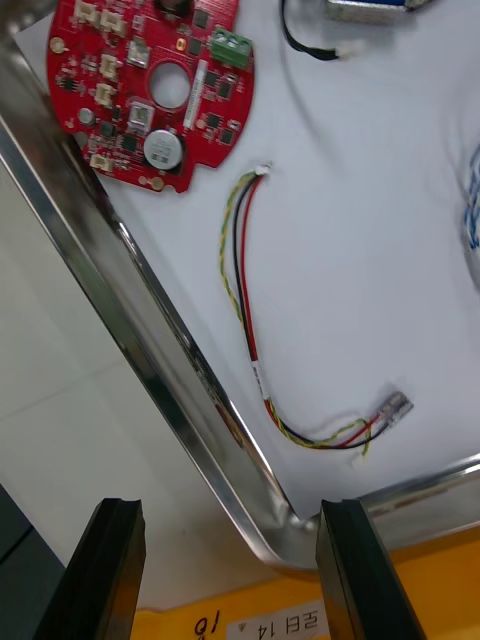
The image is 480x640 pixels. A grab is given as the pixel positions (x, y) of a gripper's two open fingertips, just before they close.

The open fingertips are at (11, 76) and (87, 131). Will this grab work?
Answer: No

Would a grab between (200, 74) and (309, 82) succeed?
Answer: No

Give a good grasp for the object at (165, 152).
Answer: [[124, 155], [206, 147]]

